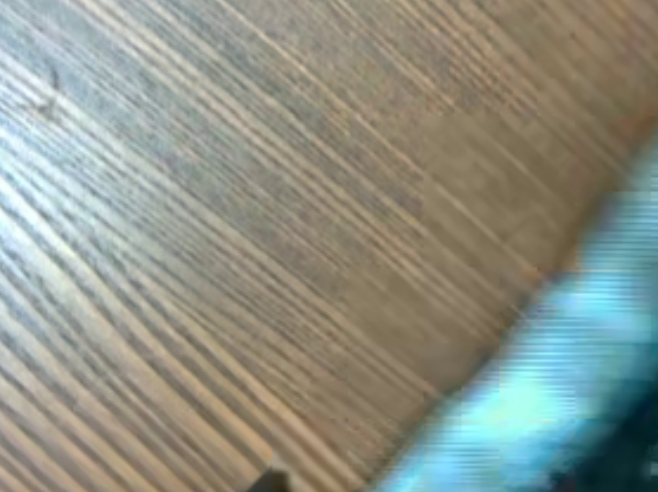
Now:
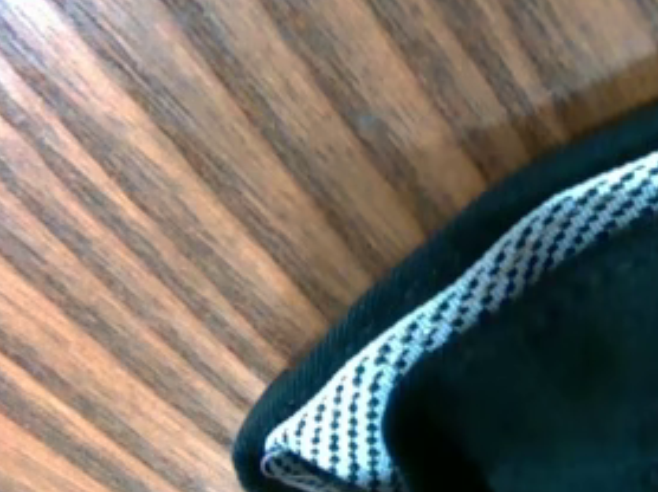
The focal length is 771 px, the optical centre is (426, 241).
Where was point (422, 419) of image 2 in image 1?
moved
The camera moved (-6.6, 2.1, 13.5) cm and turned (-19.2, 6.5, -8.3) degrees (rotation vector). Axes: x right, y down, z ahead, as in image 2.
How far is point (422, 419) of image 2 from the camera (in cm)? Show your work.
In image 1: it moved, so can't triangulate
Estimated depth ≈ 8.6 cm
